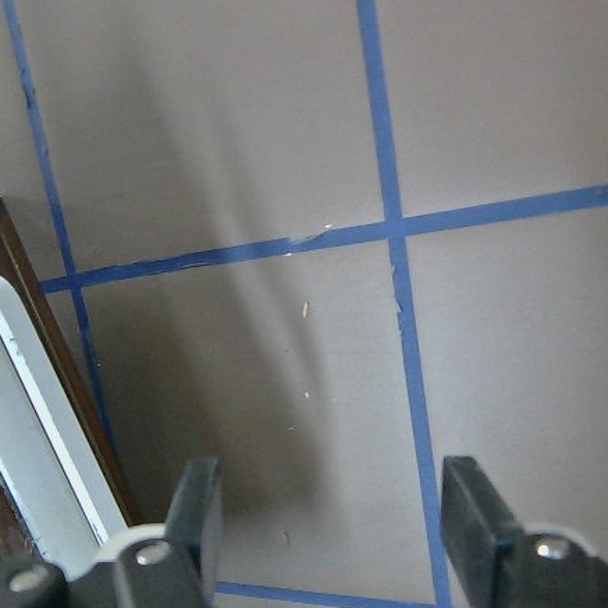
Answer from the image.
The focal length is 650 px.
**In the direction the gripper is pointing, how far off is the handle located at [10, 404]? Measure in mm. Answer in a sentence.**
To be level with the handle located at [10, 404], the gripper must still advance 127 mm.

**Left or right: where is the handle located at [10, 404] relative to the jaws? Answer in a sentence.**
With the gripper as reference, the handle located at [10, 404] sits to the left.

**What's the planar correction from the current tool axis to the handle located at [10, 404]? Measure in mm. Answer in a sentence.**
To line the gripper up with the handle located at [10, 404] in its own frame, it should move 137 mm left and 21 mm down.

